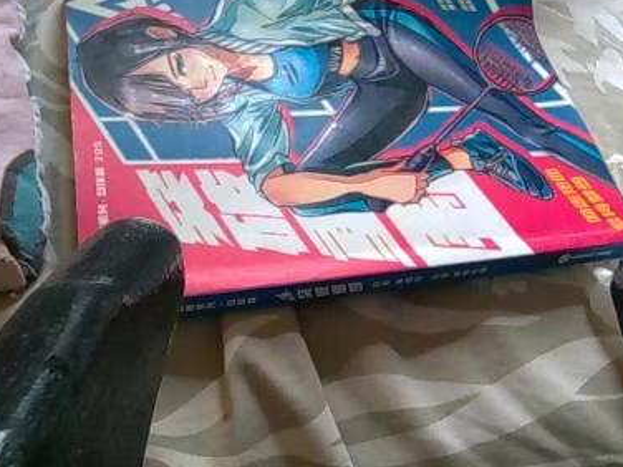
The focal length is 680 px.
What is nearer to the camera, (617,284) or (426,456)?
(617,284)

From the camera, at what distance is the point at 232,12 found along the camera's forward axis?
259 millimetres

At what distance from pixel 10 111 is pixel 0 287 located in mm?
57

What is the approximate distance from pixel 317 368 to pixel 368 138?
0.087 metres

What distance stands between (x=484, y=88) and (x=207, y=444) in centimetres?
17.8

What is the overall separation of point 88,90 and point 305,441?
0.453 ft

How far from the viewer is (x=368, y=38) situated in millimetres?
272

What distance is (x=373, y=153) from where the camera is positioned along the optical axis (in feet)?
0.805

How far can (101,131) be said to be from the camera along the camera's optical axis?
8.83 inches

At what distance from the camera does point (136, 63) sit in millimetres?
239

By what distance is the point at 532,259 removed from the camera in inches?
9.33

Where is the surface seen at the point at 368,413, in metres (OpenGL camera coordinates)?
(0.020, -0.060, -0.222)

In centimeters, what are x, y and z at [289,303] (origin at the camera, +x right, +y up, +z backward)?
(-0.7, -2.3, -22.0)

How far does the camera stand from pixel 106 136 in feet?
0.735

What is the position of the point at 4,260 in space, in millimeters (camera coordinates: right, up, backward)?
(-90, -8, -200)

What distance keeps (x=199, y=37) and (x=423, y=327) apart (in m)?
0.135

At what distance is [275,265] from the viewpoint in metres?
0.215

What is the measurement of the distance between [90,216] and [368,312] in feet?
0.319

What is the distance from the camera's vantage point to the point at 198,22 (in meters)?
0.253

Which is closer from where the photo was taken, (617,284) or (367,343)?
(617,284)

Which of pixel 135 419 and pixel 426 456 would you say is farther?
pixel 426 456
